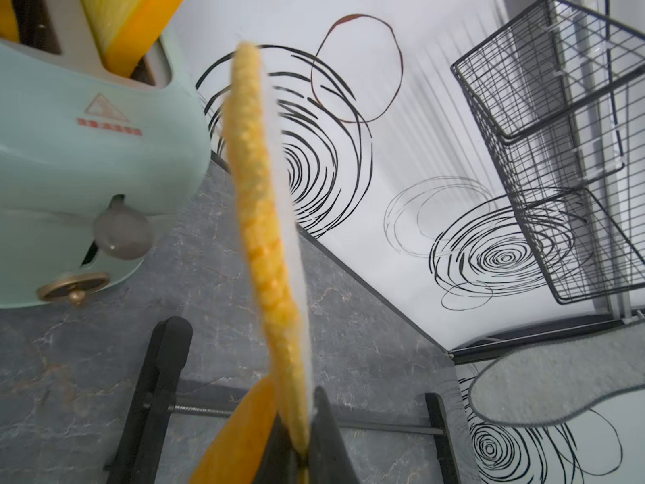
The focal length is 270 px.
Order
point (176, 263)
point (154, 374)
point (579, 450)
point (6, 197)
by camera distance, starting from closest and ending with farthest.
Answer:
point (6, 197) < point (154, 374) < point (176, 263) < point (579, 450)

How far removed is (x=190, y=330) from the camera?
0.796 feet

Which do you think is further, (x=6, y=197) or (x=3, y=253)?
(x=3, y=253)

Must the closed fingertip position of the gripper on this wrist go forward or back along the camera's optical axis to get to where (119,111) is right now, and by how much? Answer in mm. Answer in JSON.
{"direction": "forward", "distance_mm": 24}

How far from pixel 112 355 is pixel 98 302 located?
4.3 cm

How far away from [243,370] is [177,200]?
0.214 meters

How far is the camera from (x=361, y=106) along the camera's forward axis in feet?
1.262

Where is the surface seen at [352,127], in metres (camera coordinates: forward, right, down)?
(0.405, 0.042, -0.158)

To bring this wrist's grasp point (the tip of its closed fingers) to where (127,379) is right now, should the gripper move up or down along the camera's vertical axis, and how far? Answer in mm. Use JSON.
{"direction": "down", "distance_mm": 55}

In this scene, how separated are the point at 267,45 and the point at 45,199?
0.314 meters

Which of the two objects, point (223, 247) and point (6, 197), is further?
point (223, 247)

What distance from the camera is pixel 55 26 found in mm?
117

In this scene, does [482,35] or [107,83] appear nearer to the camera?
[107,83]

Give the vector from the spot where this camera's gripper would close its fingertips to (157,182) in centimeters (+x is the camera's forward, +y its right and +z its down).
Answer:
(3.6, -7.6, -8.0)

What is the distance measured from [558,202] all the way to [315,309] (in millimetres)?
444

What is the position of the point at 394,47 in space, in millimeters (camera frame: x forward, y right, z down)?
(336, 85, -219)

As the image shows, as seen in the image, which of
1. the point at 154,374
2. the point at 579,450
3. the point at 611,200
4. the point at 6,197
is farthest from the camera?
the point at 579,450

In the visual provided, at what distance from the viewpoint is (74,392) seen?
18.3 centimetres

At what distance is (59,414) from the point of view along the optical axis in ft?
0.568

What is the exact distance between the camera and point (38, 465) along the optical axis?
15.7 centimetres

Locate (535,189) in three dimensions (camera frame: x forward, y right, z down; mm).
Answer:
(438, 321, -74)

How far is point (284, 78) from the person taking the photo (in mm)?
356

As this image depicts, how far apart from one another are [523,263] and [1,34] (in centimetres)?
76.5

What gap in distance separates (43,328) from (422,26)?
45.1 cm

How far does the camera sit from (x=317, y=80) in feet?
1.178

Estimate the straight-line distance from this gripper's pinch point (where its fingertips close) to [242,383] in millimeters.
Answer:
227

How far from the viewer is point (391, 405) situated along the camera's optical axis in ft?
1.602
